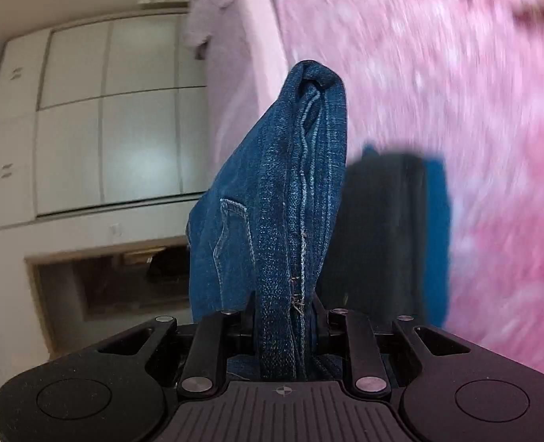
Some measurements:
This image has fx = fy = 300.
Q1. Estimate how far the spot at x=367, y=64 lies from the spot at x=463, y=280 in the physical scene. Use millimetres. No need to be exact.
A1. 381 mm

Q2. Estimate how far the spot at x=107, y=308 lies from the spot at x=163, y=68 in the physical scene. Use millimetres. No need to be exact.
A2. 2266 mm

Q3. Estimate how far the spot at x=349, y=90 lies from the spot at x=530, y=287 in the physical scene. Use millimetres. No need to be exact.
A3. 451 mm

